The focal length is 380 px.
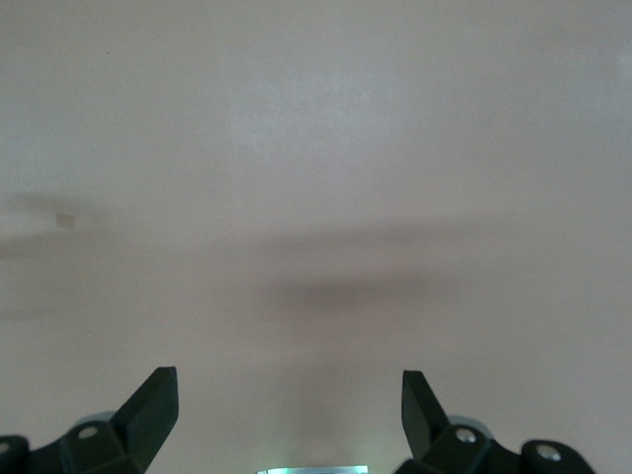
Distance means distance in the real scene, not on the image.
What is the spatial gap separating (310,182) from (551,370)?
497 millimetres

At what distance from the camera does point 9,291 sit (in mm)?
622

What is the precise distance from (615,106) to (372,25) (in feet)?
1.186

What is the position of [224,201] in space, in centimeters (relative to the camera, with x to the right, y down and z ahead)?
(-14.3, -5.6, 58.1)

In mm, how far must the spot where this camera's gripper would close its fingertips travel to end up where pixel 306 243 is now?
429

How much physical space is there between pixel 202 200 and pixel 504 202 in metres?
0.453

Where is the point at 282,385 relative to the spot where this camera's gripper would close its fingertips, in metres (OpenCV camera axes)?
(-0.049, 0.187, 0.476)

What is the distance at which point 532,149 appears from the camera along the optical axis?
0.551 m

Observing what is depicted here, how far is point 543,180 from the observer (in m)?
0.559

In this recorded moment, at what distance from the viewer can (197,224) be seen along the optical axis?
589 mm

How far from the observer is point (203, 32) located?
0.534 meters

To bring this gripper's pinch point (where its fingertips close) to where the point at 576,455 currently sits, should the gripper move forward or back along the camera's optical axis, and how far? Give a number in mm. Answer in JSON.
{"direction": "back", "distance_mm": 69}

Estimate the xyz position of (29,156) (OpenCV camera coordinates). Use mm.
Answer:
(-441, -125, 577)

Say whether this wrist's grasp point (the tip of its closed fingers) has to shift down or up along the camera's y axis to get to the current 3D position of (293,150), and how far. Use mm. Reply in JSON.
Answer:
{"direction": "up", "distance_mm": 189}

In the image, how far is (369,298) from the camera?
0.604 m

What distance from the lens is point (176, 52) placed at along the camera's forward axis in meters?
0.540

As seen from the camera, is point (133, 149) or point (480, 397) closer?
point (133, 149)

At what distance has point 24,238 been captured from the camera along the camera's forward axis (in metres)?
0.603

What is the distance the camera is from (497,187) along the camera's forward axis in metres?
0.563

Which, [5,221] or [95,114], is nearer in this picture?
[95,114]

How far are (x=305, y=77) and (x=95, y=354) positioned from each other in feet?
1.850

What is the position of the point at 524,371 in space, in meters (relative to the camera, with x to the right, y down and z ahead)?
(0.338, 0.218, 0.621)

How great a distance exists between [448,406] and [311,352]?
250mm

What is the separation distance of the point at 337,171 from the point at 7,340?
620 mm
